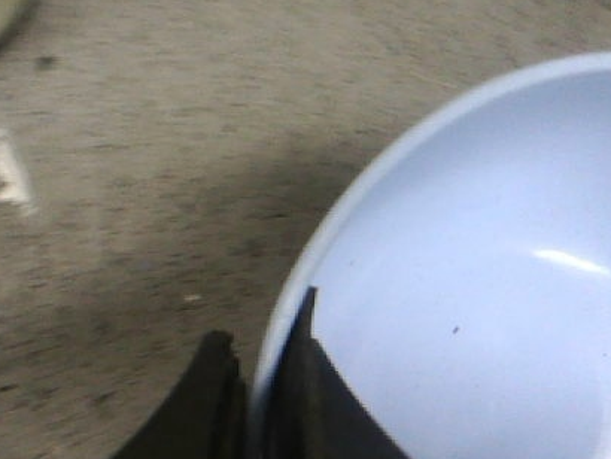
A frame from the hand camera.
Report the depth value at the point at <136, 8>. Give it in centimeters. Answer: about 29.2 cm
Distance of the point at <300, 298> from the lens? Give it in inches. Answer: about 5.0 in
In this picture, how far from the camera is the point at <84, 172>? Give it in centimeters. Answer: about 26.8 cm
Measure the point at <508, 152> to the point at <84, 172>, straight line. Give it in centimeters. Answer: about 16.9 cm
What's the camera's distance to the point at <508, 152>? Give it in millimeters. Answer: about 153 mm
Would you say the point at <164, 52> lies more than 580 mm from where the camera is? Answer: no
